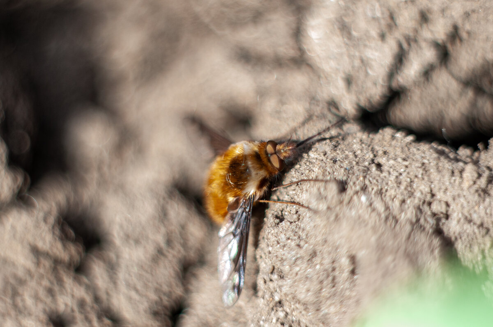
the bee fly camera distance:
43 mm
